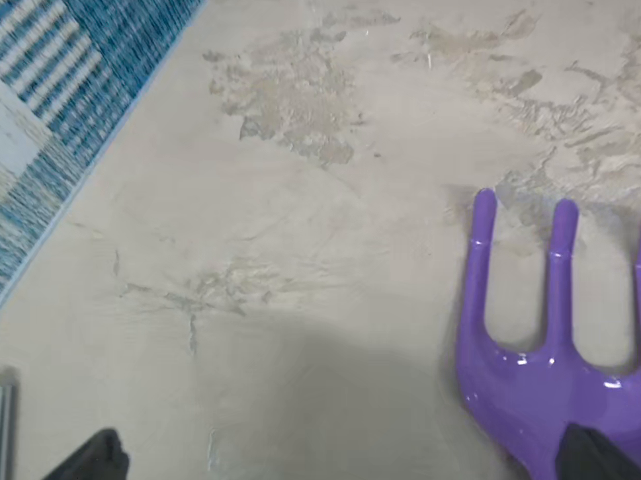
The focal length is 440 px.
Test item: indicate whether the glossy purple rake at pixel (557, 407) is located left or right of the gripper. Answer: right
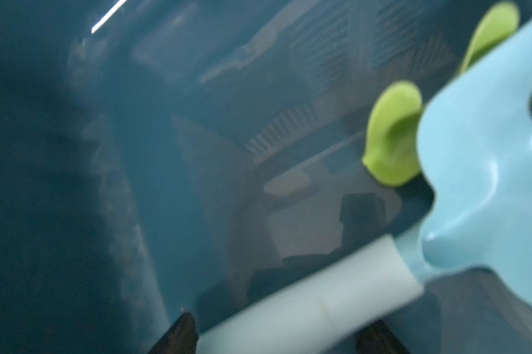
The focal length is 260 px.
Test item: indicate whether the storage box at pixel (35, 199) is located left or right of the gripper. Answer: left
